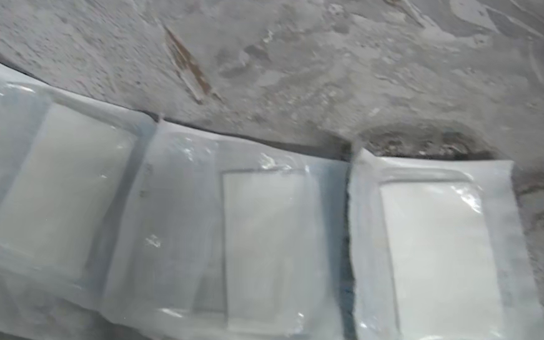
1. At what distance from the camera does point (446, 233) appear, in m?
0.240 metres.
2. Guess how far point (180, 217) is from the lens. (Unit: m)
0.206 metres.
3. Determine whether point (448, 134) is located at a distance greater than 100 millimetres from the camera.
Yep.
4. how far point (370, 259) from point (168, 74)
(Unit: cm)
14.2 centimetres.
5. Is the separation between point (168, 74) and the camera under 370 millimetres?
Yep.
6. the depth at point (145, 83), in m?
0.228 metres.
